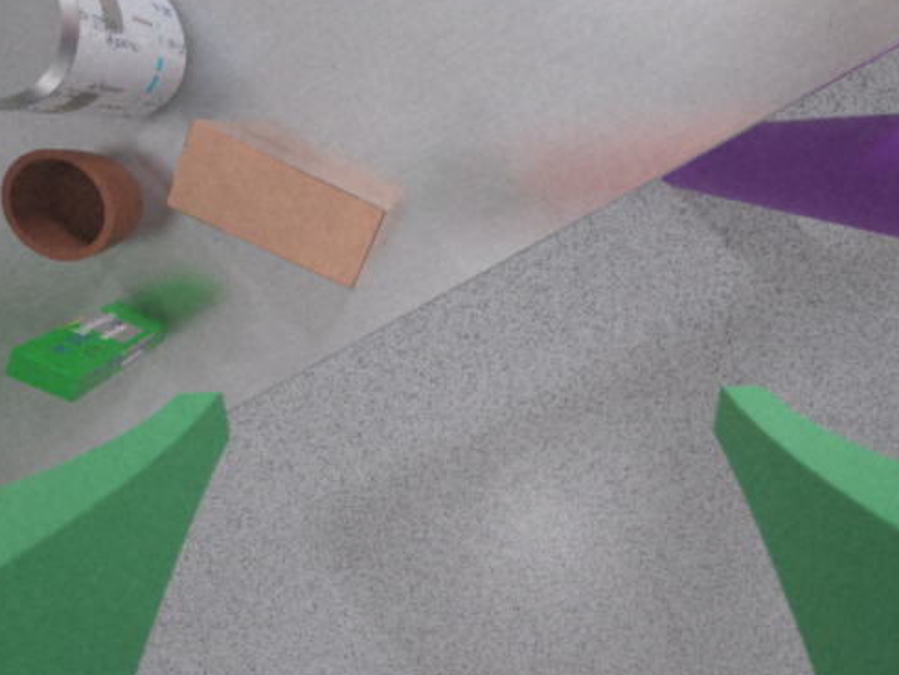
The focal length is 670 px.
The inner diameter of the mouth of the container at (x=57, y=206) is 4.8cm.
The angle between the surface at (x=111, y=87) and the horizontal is 90 deg.
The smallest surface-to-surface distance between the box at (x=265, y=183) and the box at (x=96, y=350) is 8.1cm.
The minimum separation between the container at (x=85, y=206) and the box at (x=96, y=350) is 3.0cm.
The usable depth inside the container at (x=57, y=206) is 3.7cm.
